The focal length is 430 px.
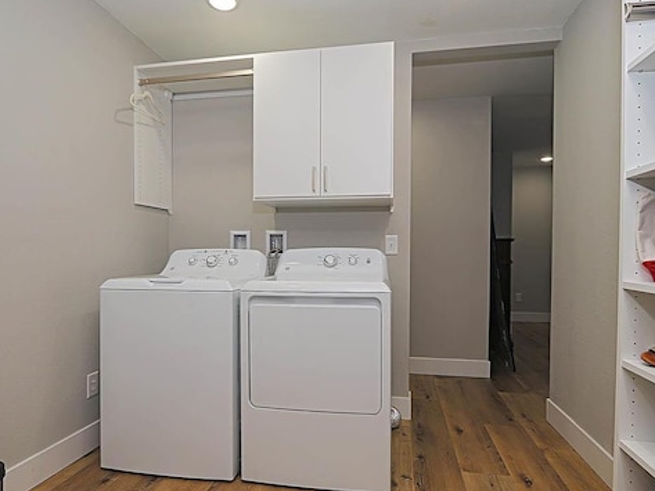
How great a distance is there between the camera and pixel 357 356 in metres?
1.80

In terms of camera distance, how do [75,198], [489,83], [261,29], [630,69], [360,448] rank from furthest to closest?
[489,83] > [261,29] > [75,198] > [360,448] > [630,69]

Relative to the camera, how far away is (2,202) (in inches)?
67.6

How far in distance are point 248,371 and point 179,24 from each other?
1.93 meters

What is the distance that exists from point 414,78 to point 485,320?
2.05 meters

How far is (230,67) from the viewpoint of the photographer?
255 cm

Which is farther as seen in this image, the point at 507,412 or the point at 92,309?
the point at 507,412

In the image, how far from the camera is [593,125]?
208 centimetres

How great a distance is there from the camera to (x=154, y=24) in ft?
8.02

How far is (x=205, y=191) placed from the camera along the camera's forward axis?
289cm

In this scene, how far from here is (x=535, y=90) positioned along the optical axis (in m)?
3.52

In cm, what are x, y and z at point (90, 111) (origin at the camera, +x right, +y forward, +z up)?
(-121, 221, 68)

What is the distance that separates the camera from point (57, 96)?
2.01 meters

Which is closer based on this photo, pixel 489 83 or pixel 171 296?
pixel 171 296

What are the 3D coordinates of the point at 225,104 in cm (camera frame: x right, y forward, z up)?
(-68, 287, 93)

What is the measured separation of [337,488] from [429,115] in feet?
9.96

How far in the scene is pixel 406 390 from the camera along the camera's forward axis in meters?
2.68

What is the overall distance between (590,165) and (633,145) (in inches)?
34.7

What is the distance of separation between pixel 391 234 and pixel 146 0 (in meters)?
1.82

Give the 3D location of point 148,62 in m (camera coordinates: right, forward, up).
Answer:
(-1.11, 2.70, 1.13)

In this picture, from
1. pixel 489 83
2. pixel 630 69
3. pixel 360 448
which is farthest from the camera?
pixel 489 83

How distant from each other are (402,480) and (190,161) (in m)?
2.30

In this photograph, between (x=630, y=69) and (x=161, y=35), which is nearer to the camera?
(x=630, y=69)
